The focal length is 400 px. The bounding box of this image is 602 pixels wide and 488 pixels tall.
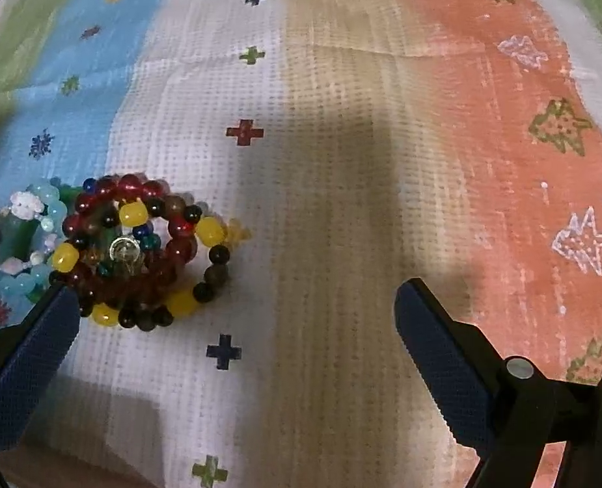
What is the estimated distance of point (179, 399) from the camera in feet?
0.540

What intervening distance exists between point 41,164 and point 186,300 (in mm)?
141

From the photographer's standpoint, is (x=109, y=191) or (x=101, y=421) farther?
(x=109, y=191)

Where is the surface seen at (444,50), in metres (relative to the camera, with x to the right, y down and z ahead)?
(0.095, -0.118, 0.221)

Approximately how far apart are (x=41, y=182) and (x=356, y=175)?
0.614ft

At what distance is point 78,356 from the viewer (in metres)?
0.173

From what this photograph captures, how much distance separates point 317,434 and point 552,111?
220mm

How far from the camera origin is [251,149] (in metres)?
0.206

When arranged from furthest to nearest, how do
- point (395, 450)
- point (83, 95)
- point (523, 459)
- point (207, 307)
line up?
point (83, 95) → point (207, 307) → point (395, 450) → point (523, 459)

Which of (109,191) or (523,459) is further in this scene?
(109,191)

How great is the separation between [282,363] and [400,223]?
0.084 meters

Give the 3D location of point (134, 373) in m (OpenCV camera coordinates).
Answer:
(-0.075, 0.063, 0.169)

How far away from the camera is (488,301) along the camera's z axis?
17.4cm

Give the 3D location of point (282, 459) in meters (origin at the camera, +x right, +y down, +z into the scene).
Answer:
(-0.005, 0.092, 0.152)

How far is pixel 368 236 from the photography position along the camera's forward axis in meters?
0.187

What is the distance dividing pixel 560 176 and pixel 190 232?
204 millimetres

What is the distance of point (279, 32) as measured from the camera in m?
0.234

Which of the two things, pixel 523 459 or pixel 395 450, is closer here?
pixel 523 459

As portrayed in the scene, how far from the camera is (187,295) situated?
0.179 metres

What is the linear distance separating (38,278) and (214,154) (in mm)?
120

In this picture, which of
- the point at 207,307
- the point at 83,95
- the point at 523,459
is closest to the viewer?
the point at 523,459

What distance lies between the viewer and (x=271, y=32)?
235 millimetres

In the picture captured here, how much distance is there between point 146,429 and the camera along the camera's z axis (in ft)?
0.525
